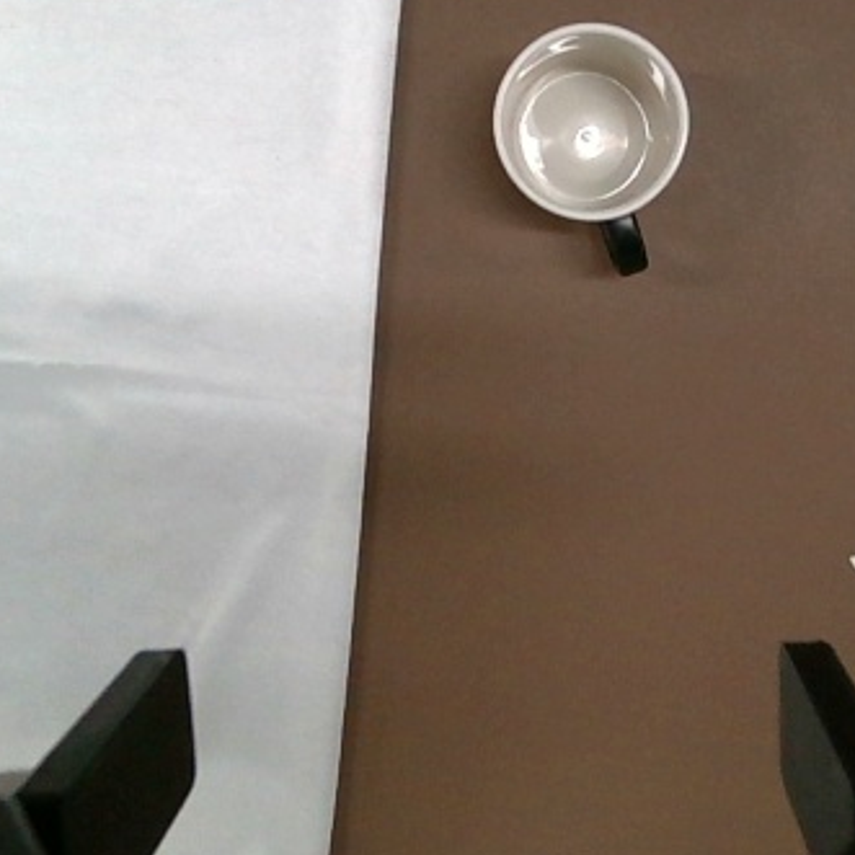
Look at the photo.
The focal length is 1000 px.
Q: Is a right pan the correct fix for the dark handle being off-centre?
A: yes
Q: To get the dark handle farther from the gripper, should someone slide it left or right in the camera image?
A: right
